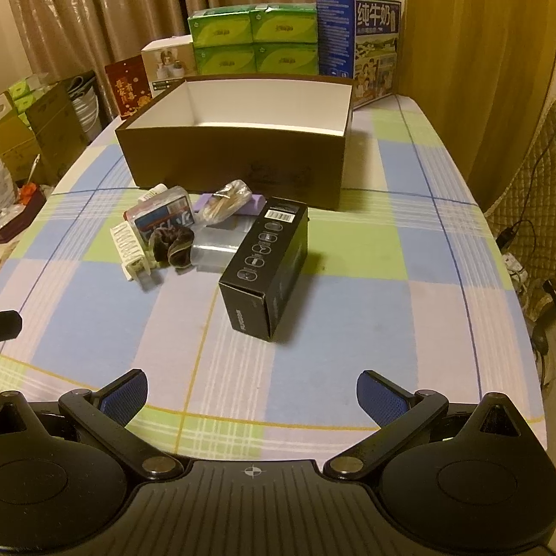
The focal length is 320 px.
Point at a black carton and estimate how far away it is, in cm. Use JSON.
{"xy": [256, 284], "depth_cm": 26.7}
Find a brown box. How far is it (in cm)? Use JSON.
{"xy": [275, 134], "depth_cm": 35.5}
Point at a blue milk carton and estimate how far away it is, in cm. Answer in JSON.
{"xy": [356, 31], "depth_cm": 45.2}
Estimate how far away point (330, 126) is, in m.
0.547
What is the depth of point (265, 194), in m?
0.443
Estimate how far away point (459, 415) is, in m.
0.075
